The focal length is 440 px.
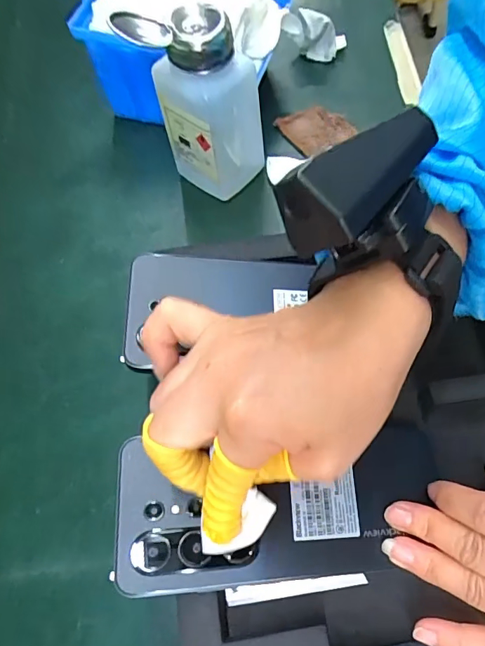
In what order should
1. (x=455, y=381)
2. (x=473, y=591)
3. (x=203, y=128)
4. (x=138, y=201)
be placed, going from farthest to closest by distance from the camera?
(x=138, y=201) > (x=203, y=128) > (x=455, y=381) > (x=473, y=591)

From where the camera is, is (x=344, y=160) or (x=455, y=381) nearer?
(x=344, y=160)

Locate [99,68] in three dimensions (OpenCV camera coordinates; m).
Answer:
(-0.104, -0.187, 0.408)

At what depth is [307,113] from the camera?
1.348 feet

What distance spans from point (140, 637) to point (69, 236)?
28.9 centimetres

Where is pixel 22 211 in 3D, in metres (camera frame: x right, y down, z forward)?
(-0.168, -0.079, 0.402)

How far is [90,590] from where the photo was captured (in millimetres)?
230

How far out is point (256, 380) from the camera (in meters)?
0.161

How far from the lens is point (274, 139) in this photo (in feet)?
1.320

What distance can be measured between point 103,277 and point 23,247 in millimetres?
73

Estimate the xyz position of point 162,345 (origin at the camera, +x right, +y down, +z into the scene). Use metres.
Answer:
(-0.034, 0.012, 0.205)

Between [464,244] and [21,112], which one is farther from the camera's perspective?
[21,112]

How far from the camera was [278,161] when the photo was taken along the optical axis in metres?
0.379

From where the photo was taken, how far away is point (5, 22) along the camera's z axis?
19.56 inches

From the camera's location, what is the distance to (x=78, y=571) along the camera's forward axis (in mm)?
236

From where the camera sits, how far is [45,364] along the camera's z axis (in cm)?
31.1

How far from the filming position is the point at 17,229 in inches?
15.38

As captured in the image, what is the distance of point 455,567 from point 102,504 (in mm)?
199

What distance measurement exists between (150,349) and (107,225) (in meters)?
0.199

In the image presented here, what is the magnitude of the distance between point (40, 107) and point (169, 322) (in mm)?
339

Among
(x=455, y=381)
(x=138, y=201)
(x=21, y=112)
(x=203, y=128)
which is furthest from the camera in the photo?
(x=21, y=112)

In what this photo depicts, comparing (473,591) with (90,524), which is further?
(90,524)

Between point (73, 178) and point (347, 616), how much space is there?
0.382 metres
